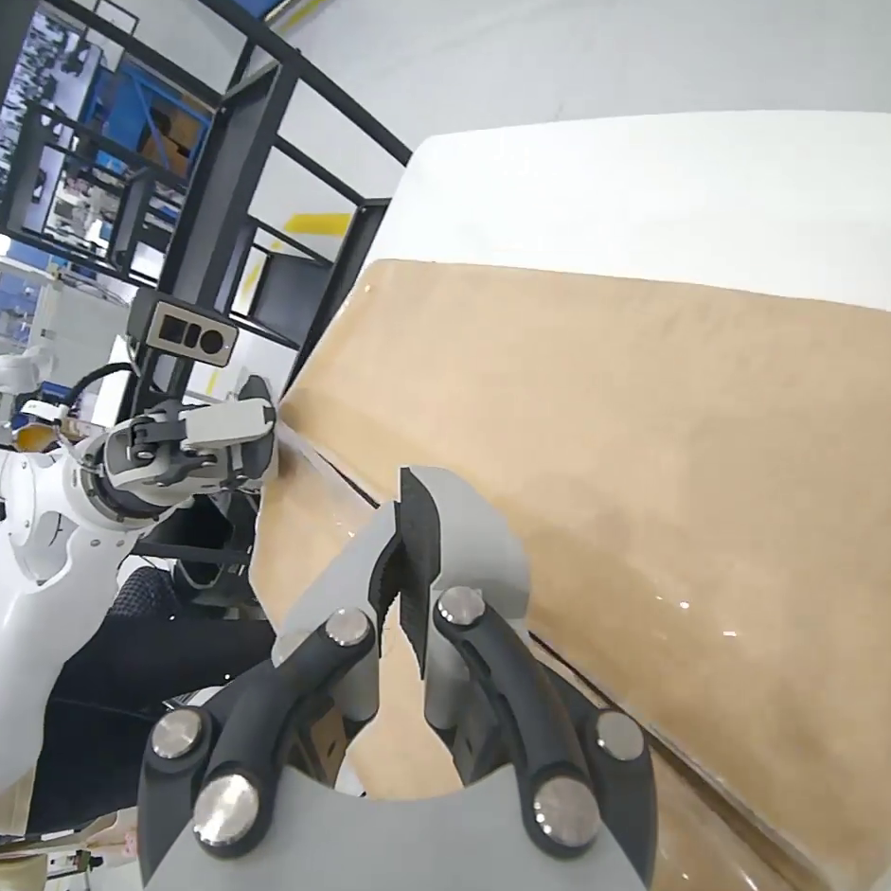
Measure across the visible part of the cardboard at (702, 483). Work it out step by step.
Real size: about 12.5 cm
Opposite edges: (559, 651), (853, 306)
Size in the image = sqrt((853 - 559)^2 + (651 - 306)^2) = 453 px
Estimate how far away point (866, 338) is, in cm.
10.9
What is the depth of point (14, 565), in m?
0.34
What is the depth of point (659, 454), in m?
0.14
